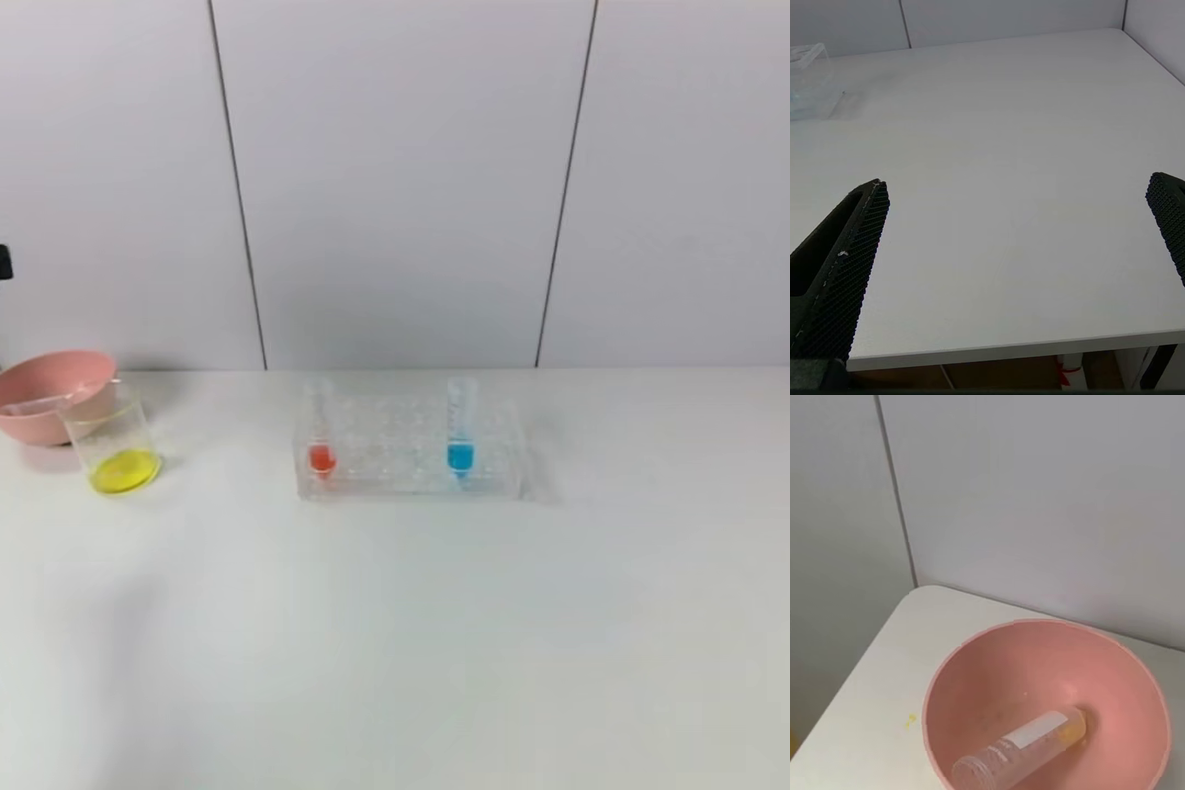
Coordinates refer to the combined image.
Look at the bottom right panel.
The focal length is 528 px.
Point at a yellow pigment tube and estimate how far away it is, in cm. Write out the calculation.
Pixel: (1019, 753)
Edges: (1008, 733), (1032, 773)
Span in pixels = sqrt((1032 - 1008)^2 + (773 - 733)^2) = 47 px
Actual span ≈ 3.1 cm
Distance from the camera = focal length * actual span / span in pixels = 528 * 3.1 / 47 = 34.8 cm
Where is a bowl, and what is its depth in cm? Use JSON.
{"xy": [1132, 789], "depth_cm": 29.9}
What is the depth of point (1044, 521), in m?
0.390
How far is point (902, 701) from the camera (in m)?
0.429
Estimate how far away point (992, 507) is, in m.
0.401
